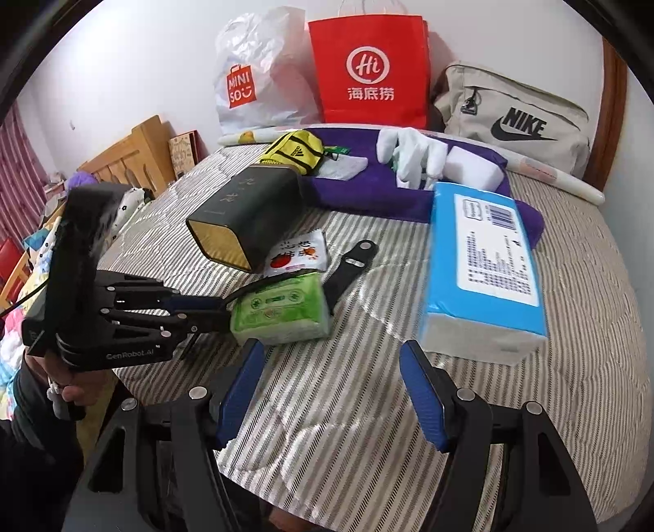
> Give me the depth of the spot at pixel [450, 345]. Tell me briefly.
Its depth is about 6.2 inches.
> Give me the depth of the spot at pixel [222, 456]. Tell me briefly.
Its depth is about 5.6 inches.
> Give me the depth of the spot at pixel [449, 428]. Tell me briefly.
Its depth is about 2.5 inches.
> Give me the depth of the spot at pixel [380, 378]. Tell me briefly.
Its depth is about 6.8 inches.
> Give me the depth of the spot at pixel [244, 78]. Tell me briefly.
Its depth is about 15.3 inches.
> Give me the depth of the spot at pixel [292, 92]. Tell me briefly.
Its depth is about 16.9 inches.
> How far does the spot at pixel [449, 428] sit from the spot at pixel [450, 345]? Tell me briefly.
About 4.2 inches apart.
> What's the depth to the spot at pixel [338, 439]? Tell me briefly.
I'd say 5.9 inches.
